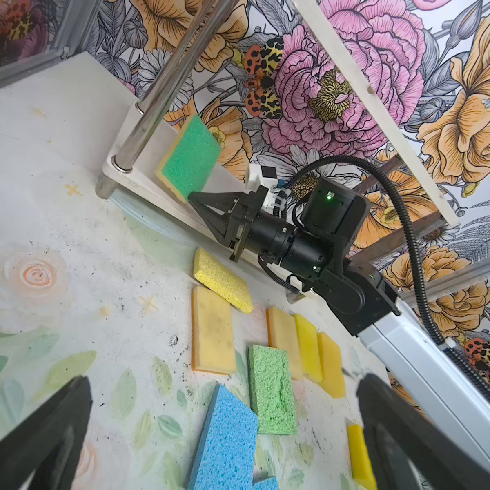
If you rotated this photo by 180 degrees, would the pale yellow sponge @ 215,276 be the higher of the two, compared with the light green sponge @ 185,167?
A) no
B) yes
B
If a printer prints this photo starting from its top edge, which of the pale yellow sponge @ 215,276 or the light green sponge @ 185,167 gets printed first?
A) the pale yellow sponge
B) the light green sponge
B
